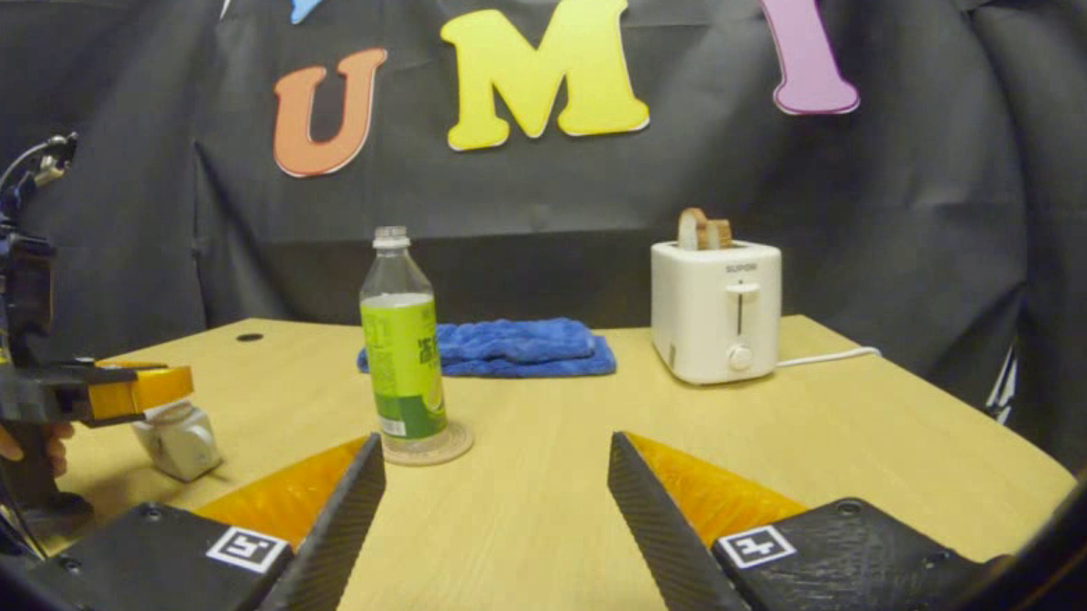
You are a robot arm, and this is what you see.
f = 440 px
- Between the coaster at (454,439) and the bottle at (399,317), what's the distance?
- 14.4 centimetres
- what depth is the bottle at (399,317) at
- 32.8 centimetres
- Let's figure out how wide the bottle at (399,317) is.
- 5.6 centimetres
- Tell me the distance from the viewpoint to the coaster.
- 36.4 centimetres
